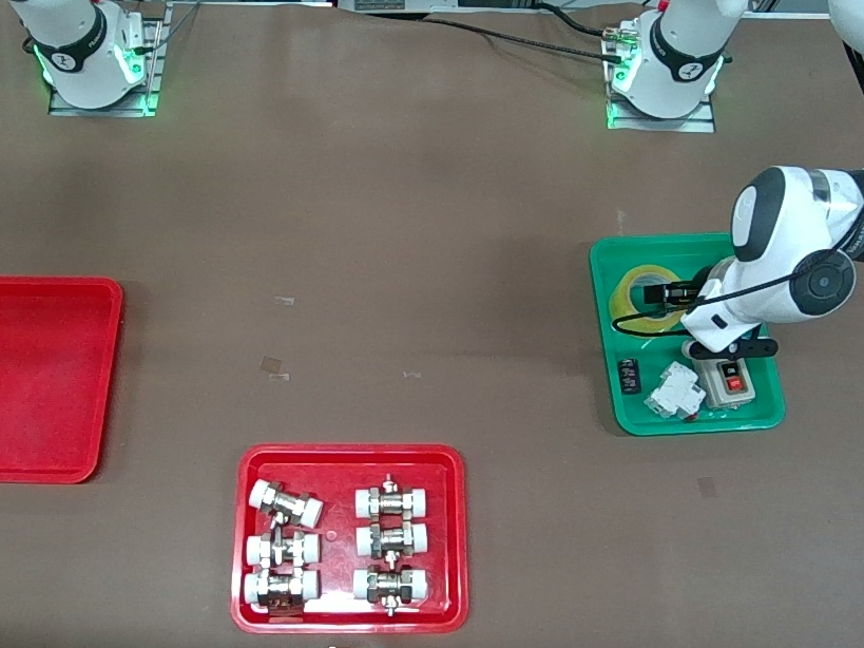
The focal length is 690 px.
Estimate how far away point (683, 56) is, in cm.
112.9
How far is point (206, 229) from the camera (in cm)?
119.1
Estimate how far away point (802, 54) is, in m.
1.31
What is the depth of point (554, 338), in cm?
112.5
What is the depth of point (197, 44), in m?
1.32
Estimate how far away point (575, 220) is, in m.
1.20
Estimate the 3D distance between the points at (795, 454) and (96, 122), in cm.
131.5
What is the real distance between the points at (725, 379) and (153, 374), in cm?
88.9
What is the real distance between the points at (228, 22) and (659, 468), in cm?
112.7
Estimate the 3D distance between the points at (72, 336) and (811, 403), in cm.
119.1
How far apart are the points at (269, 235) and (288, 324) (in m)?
0.17
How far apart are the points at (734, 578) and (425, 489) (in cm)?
46.7
